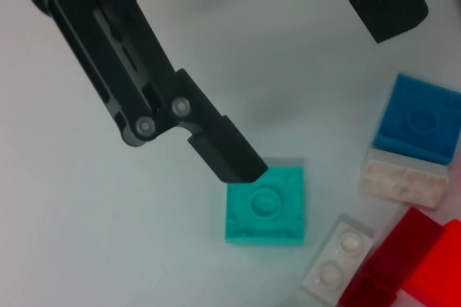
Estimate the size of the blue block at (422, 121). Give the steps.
Actual size ≈ 3.1 cm
Endpoints: (387, 110), (459, 133)
Apparent size = sqrt((459 - 387)^2 + (133 - 110)^2) = 76 px
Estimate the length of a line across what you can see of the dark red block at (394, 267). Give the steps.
Actual size ≈ 1.5 cm
Endpoints: (374, 253), (407, 277)
Apparent size = sqrt((407 - 374)^2 + (277 - 253)^2) = 41 px
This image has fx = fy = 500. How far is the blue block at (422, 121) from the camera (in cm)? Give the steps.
Distance = focal length * actual size / apparent size = 500 * 3.1 / 76 = 20.4 cm
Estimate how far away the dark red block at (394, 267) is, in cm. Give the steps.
Distance = focal length * actual size / apparent size = 500 * 1.5 / 41 = 18.3 cm
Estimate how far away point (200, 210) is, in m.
0.21
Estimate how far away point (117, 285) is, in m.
0.20
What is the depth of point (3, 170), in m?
0.22
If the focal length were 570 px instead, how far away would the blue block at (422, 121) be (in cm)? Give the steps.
Distance = focal length * actual size / apparent size = 570 * 3.1 / 76 = 23.2 cm
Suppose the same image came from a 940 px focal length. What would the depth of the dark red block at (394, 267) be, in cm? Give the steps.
Distance = focal length * actual size / apparent size = 940 * 1.5 / 41 = 34.4 cm
